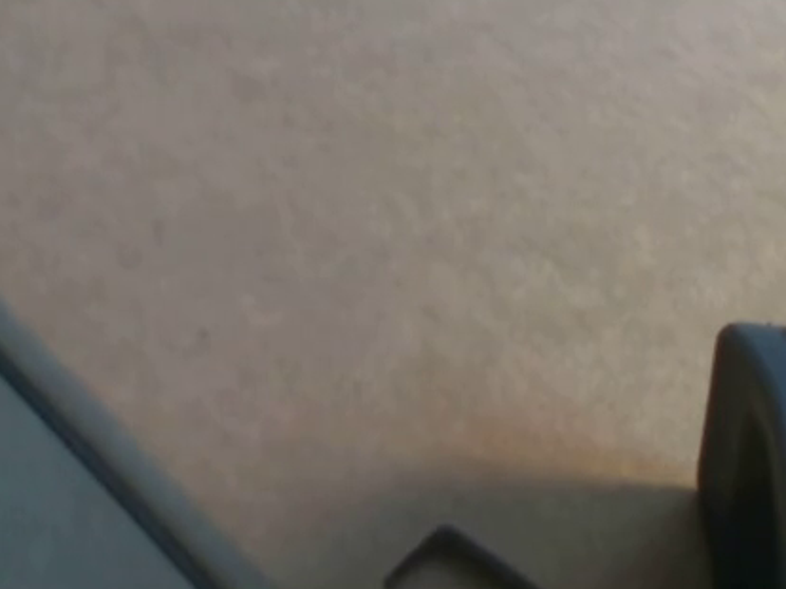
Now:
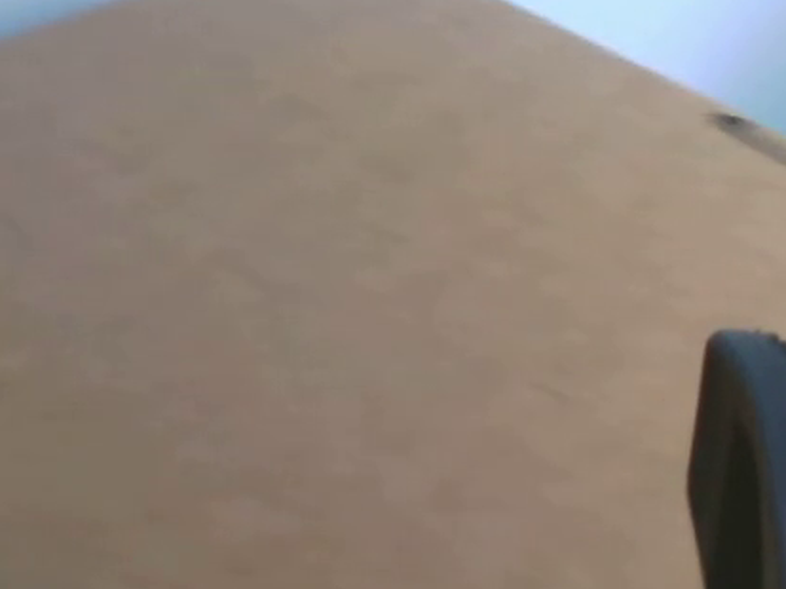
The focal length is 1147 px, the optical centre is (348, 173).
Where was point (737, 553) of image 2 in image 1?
on the gripper
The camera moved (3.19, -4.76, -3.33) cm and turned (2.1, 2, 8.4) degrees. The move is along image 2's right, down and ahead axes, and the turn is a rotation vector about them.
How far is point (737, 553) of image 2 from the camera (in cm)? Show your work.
Match in image 1: it moves with the camera, so can't triangulate
Estimated depth ≈ 6.9 cm
